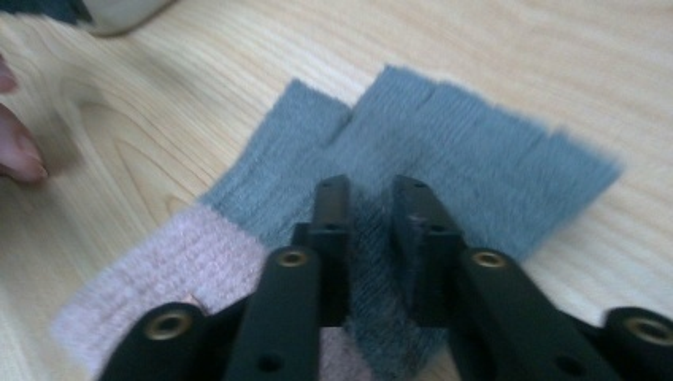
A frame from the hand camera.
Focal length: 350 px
<question>closer one? the surface at (597, 91) / the surface at (67, 83)</question>
<answer>The surface at (597, 91).</answer>
<question>Which one is farther, camera-wise: the surface at (624, 265) or the surface at (253, 48)?</question>
<answer>The surface at (253, 48).</answer>
<question>Find the depth of the surface at (21, 265).</question>
<answer>0.149 m.</answer>
<question>Need the closer of the surface at (426, 46) and the surface at (600, 246) to the camera.</question>
<answer>The surface at (600, 246).</answer>
